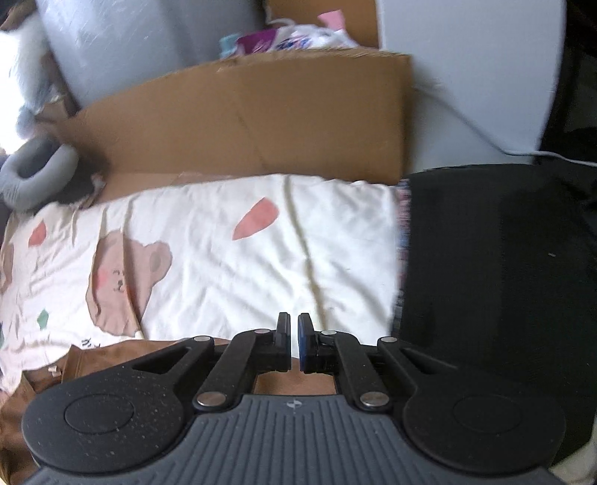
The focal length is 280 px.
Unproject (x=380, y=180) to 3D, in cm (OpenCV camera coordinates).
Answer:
(11.6, -10.8, 38.4)

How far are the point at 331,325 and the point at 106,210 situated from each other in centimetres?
52.2

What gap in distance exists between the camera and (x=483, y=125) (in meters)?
0.269

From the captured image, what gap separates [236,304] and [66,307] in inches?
13.73

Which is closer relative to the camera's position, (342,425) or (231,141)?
(342,425)

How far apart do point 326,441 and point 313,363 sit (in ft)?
0.162

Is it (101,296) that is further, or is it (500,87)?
(101,296)

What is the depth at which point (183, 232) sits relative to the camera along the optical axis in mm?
406

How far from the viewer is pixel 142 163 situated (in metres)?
0.567

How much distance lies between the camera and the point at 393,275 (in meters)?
0.295

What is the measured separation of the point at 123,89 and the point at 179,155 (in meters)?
0.216

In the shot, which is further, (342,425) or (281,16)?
(281,16)

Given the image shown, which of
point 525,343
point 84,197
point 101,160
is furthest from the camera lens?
point 101,160

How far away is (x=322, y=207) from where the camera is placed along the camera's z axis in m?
0.368

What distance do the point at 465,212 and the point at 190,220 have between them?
385mm

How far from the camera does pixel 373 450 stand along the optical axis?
1.62 inches

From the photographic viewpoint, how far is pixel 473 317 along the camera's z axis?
0.165m

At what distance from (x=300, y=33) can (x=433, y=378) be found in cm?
43.1

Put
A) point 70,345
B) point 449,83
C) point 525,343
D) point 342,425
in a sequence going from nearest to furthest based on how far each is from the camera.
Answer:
point 342,425 → point 525,343 → point 449,83 → point 70,345

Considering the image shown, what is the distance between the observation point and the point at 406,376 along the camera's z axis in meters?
0.065

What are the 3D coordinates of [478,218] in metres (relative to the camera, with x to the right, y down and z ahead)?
(0.148, -0.030, 0.194)

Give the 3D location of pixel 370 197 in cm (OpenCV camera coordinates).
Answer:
(9.4, -7.7, 35.9)

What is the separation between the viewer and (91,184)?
1.891 feet
